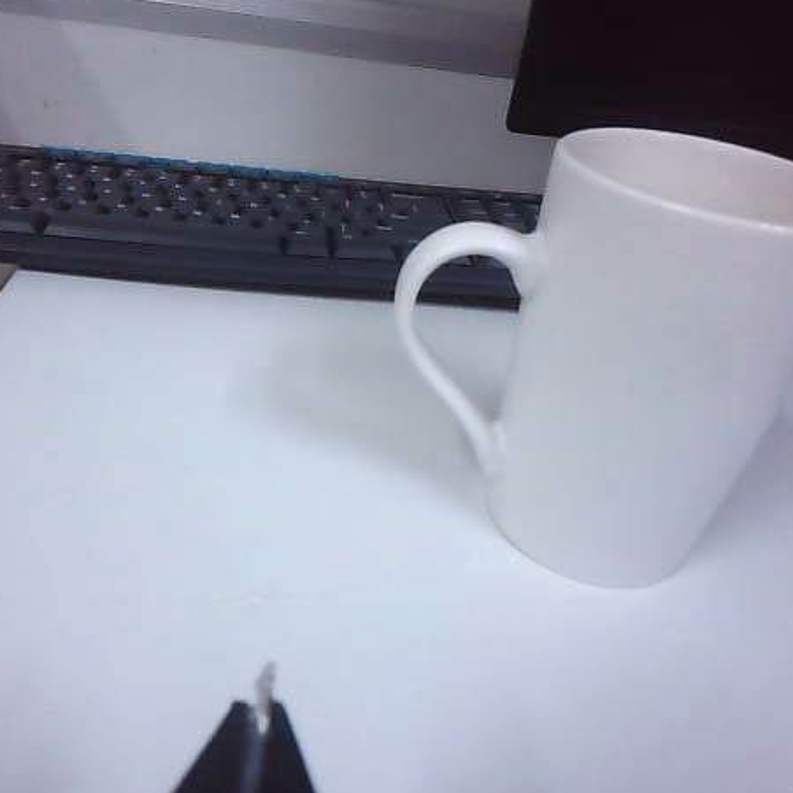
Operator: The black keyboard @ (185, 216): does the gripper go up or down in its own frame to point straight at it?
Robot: down
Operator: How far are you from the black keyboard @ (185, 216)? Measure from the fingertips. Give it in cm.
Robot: 35.6
